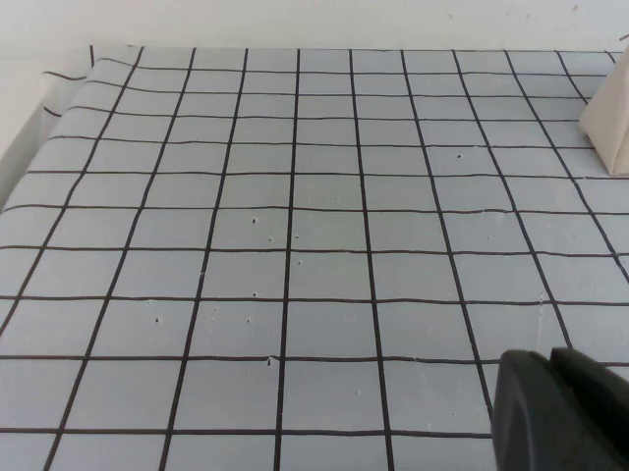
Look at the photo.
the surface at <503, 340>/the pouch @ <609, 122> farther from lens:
the pouch @ <609, 122>
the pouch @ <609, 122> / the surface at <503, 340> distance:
8 inches
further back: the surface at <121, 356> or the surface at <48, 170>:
the surface at <48, 170>
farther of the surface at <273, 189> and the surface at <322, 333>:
the surface at <273, 189>
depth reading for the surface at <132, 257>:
13 inches
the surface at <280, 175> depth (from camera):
16 inches
